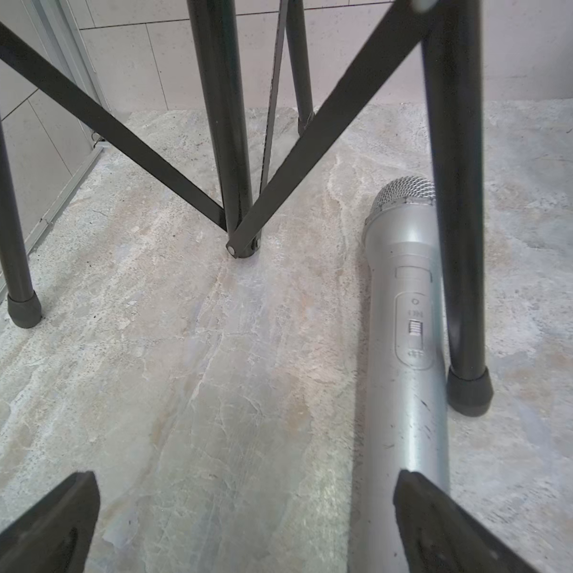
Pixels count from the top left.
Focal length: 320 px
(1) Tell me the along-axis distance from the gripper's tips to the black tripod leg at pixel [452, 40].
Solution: approximately 0.033 m
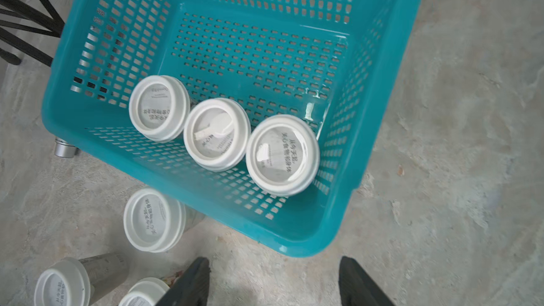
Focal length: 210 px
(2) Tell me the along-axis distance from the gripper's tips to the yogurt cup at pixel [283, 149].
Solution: approximately 0.117 m
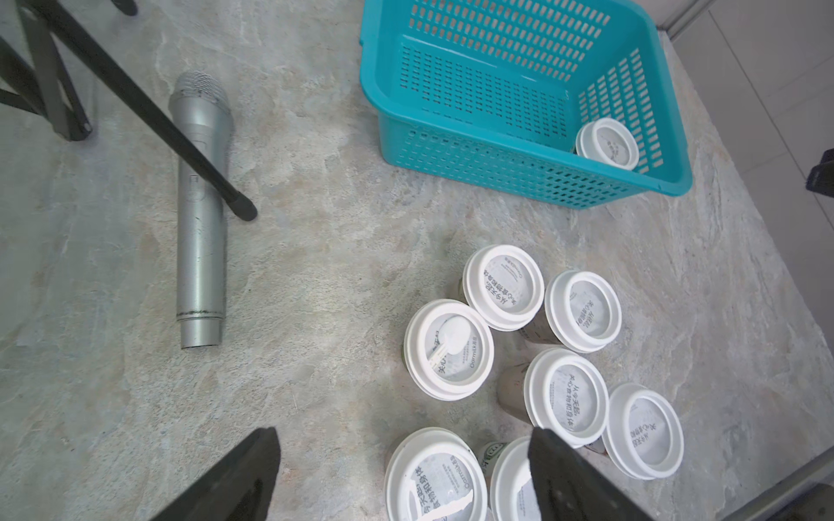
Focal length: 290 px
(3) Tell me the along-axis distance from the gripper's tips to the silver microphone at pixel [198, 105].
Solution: approximately 0.223 m
